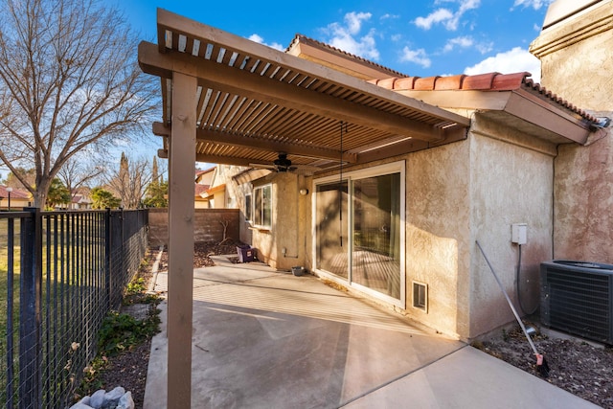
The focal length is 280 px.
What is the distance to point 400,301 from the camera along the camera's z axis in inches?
184

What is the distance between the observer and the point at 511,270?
4.22 metres

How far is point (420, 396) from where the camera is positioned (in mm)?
2686

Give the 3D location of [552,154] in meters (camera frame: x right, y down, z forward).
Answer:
(4.30, -0.87, 4.85)

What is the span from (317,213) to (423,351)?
4.23 meters

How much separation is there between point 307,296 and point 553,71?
21.9 feet

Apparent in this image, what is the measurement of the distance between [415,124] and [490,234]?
6.27ft

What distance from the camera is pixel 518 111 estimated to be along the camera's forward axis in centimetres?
347

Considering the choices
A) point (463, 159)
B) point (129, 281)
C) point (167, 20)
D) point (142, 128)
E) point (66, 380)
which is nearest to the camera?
point (167, 20)

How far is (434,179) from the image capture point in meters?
4.13

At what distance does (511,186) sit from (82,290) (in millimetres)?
5716

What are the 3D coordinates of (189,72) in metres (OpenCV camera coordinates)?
(-0.91, -1.02, 2.14)

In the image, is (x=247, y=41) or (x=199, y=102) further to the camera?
(x=199, y=102)

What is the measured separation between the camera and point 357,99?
9.55 feet

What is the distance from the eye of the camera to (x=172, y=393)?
2090mm

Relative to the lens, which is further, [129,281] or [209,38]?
[129,281]

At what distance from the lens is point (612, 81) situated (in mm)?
4609

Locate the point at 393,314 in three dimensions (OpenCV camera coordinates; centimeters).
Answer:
(148, 188, 471)

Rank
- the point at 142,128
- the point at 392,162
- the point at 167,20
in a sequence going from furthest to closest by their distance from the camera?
the point at 142,128 > the point at 392,162 > the point at 167,20

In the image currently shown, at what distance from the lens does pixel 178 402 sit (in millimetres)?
2104

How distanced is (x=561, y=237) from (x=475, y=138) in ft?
9.63

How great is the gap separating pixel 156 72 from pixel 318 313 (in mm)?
4131

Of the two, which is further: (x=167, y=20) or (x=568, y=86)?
(x=568, y=86)
